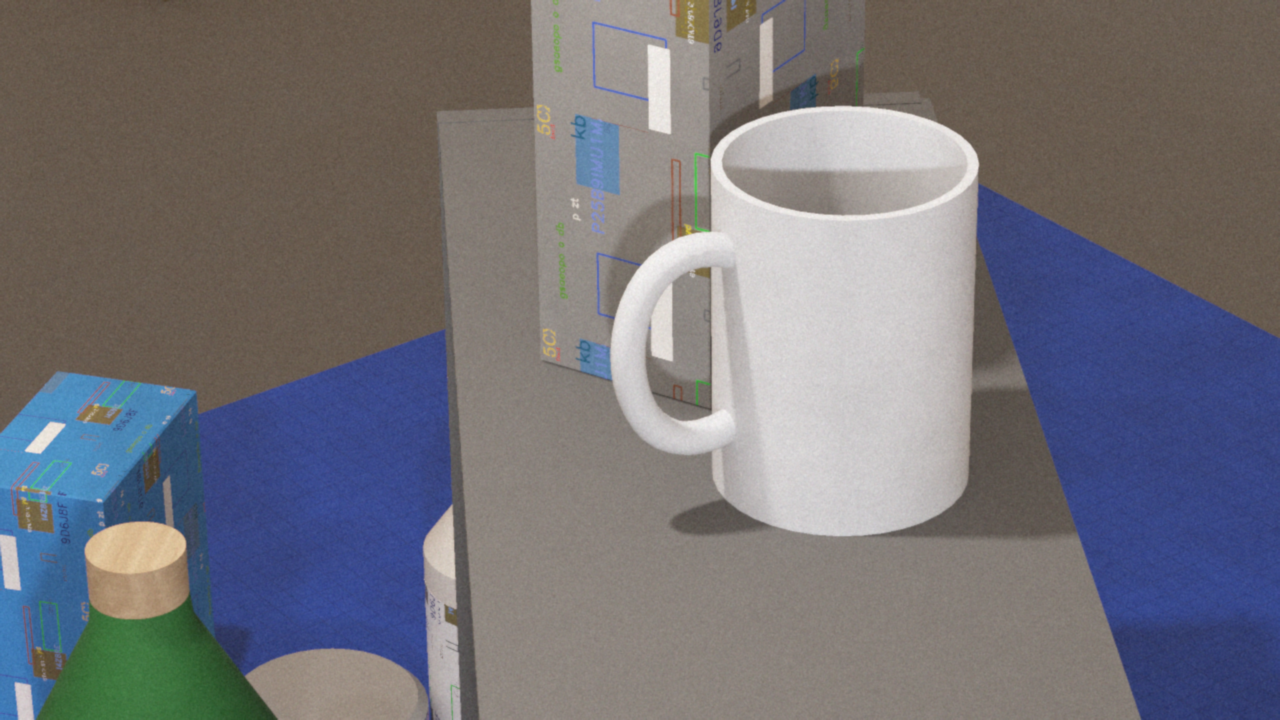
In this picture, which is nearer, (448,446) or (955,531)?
(955,531)

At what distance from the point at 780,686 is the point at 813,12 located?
9.31 inches

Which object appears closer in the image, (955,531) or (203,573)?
(955,531)

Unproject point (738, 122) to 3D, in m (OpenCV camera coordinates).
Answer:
(0.030, -0.072, 1.172)

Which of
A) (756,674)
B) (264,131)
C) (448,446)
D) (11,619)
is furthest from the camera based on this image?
(264,131)

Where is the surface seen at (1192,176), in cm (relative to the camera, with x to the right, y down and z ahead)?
(53.6, -17.8, 377.7)

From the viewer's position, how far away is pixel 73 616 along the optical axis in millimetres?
1512

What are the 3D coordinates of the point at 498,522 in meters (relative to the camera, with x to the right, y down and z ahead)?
(-0.042, 0.048, 1.144)

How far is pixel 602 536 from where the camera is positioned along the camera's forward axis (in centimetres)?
113.7

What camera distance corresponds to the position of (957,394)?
44.65 inches

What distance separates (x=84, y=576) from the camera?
1502 mm

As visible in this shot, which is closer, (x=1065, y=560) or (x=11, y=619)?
(x=1065, y=560)

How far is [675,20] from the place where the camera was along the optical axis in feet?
3.765

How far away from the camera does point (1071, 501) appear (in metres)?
1.797

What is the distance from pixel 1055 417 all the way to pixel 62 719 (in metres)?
0.793

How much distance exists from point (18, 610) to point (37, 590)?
0.014 m

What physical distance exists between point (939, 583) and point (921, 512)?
0.034m

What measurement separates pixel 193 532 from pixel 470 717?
5.86 inches

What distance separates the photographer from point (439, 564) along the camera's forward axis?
1563 mm

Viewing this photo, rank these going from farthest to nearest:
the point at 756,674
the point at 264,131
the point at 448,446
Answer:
1. the point at 264,131
2. the point at 448,446
3. the point at 756,674

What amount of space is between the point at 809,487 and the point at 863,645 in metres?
0.064

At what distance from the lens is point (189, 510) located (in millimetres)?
1569

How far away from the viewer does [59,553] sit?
1.500m
